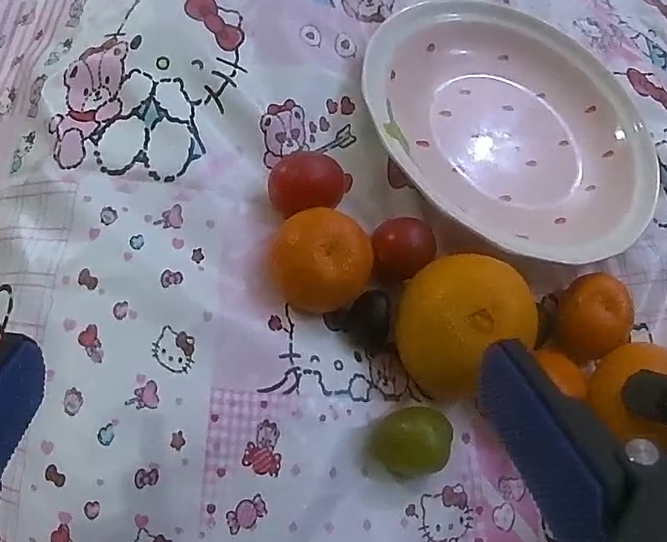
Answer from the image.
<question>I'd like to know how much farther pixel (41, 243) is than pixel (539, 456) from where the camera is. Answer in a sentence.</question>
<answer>From the camera, pixel (41, 243) is more distant than pixel (539, 456) by 11.5 centimeters.</answer>
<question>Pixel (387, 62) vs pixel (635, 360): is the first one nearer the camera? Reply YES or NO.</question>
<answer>NO.</answer>
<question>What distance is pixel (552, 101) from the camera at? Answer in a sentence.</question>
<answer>The range from the camera to pixel (552, 101) is 32.2 centimeters.</answer>
